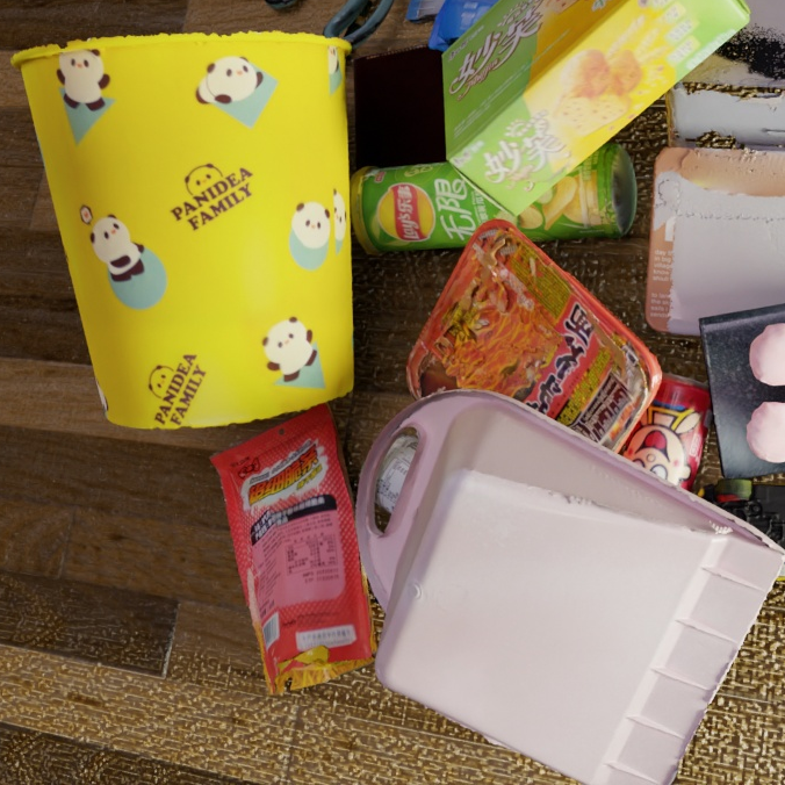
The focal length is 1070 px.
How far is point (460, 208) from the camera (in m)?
0.791
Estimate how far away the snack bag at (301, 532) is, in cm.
82.3
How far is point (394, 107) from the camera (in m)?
0.892
